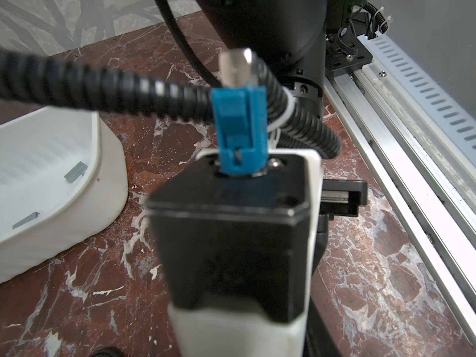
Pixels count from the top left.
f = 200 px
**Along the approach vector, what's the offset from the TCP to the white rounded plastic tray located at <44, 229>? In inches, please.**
3.3 inches

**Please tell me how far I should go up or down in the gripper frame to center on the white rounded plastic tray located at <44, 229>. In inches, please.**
down by 1.1 inches

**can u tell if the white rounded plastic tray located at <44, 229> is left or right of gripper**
left

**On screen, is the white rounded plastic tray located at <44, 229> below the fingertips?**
no

